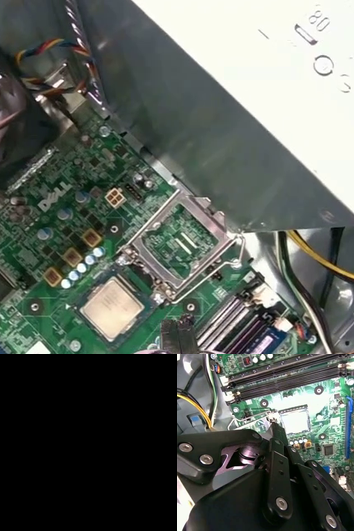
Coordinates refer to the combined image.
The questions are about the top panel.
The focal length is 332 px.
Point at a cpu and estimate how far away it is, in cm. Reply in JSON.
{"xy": [111, 306], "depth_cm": 21.9}
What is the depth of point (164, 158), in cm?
22.4
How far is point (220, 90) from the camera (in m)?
0.10
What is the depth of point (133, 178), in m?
0.23
